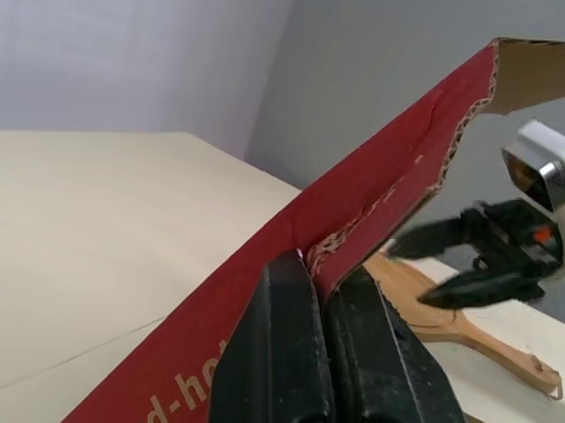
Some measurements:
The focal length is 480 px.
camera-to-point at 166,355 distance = 110 mm
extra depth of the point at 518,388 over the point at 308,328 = 388 mm
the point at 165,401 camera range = 108 mm
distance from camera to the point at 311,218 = 100 mm
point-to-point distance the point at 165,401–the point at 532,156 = 254 mm
